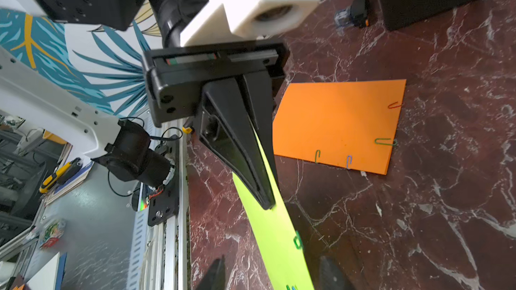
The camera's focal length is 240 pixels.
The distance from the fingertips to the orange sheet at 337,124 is 31.0 centimeters.
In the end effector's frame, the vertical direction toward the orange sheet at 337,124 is down.
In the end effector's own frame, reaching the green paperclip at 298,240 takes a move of 1.5 centimeters to the right, 2.5 centimeters down and 3.5 centimeters forward.
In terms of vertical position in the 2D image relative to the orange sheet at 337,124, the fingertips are further down.
